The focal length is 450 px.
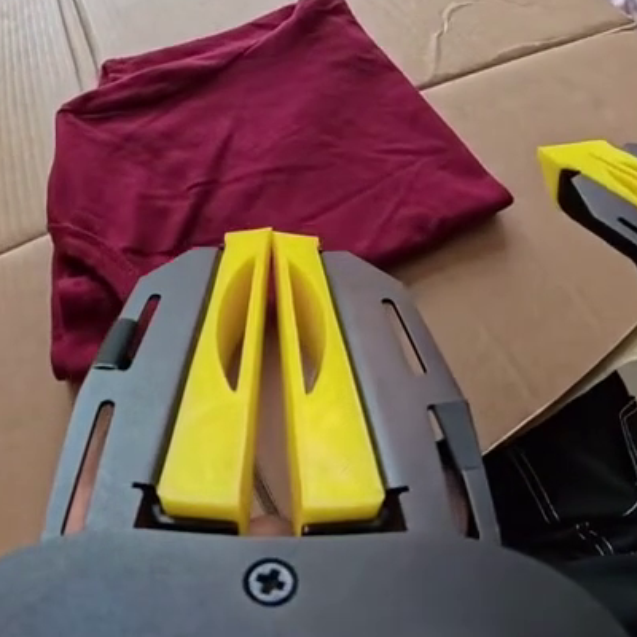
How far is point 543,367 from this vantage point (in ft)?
1.02

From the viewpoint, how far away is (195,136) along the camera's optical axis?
1.073 feet

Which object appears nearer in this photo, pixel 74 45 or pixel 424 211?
pixel 424 211

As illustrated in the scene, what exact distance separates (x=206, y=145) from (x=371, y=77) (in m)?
0.17

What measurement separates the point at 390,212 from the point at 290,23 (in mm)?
219

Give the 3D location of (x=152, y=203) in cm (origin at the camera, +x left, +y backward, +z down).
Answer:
(11.9, -29.9, -8.1)

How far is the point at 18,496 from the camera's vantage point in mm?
245

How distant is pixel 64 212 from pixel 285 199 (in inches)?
6.28

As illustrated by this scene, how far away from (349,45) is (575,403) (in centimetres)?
36.9

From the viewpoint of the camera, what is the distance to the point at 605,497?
1.024 feet

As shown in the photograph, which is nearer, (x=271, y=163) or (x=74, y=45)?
(x=271, y=163)

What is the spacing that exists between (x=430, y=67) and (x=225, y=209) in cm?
28.4

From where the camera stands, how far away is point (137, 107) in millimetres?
328

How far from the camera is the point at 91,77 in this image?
1.257ft

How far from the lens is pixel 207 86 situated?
13.56 inches

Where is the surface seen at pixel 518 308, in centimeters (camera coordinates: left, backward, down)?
(-15.1, -32.7, -0.4)

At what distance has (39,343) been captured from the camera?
0.28m

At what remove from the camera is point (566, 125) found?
1.330 feet

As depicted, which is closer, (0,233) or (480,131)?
(0,233)

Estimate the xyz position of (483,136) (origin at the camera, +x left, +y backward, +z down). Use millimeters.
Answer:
(-159, -386, -164)

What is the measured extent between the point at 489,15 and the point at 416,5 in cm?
10.0
